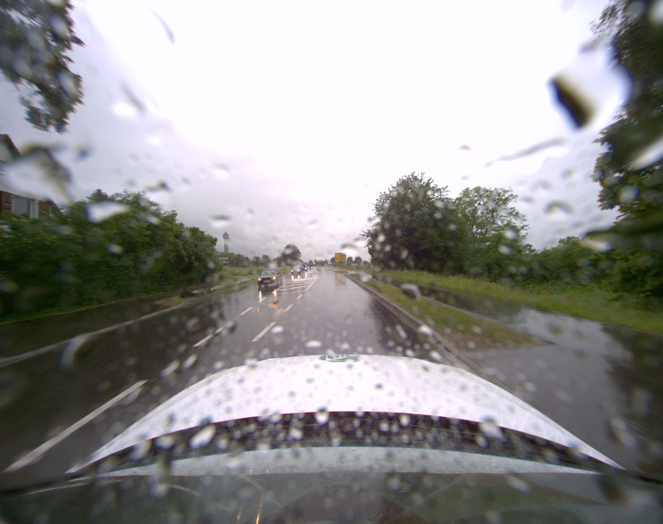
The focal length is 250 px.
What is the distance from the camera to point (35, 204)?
14623 mm

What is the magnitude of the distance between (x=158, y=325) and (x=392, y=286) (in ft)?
43.7

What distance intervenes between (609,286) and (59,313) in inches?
974

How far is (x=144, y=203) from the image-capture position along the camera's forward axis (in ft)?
47.1

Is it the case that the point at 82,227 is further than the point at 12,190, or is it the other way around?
the point at 12,190

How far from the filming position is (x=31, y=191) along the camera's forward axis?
14306 millimetres

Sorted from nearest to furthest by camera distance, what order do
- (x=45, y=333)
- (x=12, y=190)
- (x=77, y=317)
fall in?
(x=45, y=333) → (x=77, y=317) → (x=12, y=190)

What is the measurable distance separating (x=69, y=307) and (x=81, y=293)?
670 millimetres

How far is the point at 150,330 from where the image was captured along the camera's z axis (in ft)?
43.9

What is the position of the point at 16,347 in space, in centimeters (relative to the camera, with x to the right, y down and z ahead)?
(-1117, 301, 867)

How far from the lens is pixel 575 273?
109ft

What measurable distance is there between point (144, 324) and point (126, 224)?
5.34 m

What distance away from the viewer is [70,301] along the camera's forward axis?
9897 mm

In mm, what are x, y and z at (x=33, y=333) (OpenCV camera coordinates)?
(-10965, 2613, 9001)

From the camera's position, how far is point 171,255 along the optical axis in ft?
48.1

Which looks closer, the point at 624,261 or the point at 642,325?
the point at 642,325

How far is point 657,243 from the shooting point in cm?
1090

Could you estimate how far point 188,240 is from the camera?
1616 cm

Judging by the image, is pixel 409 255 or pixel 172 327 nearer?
pixel 172 327

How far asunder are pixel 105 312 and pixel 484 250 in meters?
36.1

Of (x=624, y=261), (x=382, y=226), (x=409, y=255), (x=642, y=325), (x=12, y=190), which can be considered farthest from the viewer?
(x=409, y=255)

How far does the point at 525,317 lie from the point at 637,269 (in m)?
11.1

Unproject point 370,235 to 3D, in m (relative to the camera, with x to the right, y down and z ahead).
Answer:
(5.34, -3.93, 38.82)
